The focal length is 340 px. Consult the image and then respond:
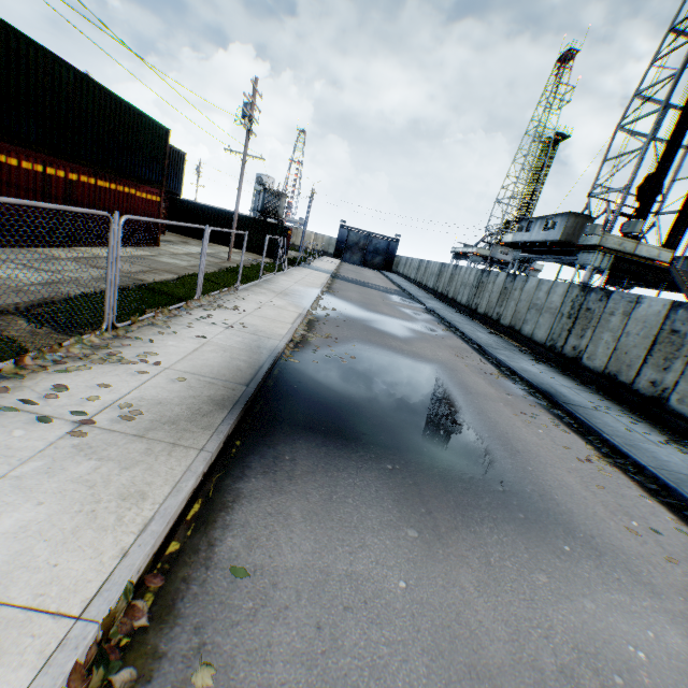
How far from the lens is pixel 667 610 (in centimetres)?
366

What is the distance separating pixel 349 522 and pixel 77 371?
14.2 feet

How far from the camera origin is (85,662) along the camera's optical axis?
2059 mm

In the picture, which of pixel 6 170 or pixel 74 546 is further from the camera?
pixel 6 170

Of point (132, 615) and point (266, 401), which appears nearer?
point (132, 615)

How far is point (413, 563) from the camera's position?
11.2 feet

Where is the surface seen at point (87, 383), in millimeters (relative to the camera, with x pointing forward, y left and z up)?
(4688, 3494, -535)

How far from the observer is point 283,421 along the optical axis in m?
5.36

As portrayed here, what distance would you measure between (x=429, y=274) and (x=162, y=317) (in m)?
35.0

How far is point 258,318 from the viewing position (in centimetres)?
1005

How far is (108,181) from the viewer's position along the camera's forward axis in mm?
14312

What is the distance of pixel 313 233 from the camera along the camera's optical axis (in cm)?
6053

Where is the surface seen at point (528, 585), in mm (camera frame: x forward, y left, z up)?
(3523, -1888, -2472)

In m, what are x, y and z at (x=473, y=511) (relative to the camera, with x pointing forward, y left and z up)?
(4.43, -1.67, -2.15)

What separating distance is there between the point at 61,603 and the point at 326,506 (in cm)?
232

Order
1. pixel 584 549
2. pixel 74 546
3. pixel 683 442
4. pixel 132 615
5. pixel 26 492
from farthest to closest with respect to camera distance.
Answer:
pixel 683 442 → pixel 584 549 → pixel 26 492 → pixel 74 546 → pixel 132 615

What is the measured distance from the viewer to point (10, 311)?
6.66 metres

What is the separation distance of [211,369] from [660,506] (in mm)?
7954

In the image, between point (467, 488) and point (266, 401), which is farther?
point (266, 401)

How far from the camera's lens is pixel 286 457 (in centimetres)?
454

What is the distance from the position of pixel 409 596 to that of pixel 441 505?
1.47 meters

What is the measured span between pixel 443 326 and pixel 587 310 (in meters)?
6.75

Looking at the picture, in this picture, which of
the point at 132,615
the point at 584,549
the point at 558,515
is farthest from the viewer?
the point at 558,515
